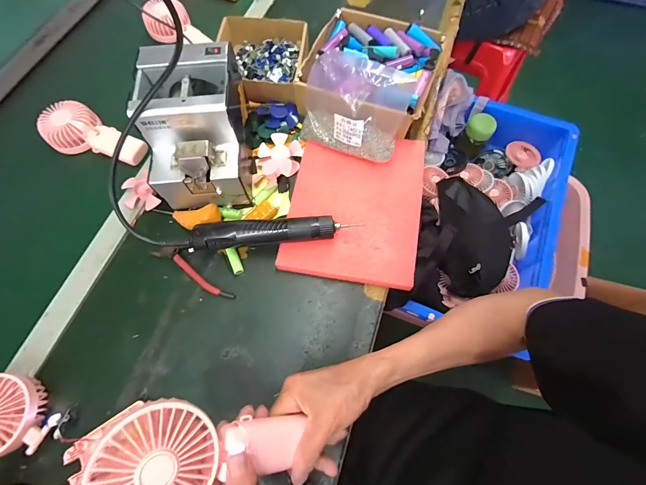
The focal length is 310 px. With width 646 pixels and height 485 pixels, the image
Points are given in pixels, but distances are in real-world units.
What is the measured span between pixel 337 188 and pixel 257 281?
18.3cm

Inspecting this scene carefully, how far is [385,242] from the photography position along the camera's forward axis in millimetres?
448

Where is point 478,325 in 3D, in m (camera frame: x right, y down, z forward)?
(0.180, 0.096, 0.363)

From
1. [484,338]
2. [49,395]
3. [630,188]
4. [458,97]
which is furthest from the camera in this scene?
[630,188]

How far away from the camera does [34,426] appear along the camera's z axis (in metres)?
0.361

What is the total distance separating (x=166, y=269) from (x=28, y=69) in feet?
1.783

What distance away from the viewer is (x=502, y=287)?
26.53 inches

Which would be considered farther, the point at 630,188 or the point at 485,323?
the point at 630,188

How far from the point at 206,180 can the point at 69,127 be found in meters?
0.291

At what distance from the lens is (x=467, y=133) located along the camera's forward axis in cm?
80.4

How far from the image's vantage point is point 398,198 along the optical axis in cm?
46.2

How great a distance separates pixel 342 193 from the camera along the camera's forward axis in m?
0.477

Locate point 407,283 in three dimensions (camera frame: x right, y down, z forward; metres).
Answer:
(0.117, 0.057, 0.436)

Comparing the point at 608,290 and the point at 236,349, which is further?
the point at 608,290

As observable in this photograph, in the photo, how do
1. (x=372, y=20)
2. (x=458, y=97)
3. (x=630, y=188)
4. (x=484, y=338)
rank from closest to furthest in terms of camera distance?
(x=484, y=338) → (x=372, y=20) → (x=458, y=97) → (x=630, y=188)

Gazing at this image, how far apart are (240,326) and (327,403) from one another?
17.4 cm

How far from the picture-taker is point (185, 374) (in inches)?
15.77

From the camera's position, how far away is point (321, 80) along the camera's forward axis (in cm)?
47.3

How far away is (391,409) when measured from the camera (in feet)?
1.465

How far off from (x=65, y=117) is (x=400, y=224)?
56.9cm

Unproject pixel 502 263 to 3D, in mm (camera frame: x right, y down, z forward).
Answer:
(384, 45, 673)

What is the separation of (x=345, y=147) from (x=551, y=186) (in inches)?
20.60

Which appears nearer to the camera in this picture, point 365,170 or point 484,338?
point 484,338
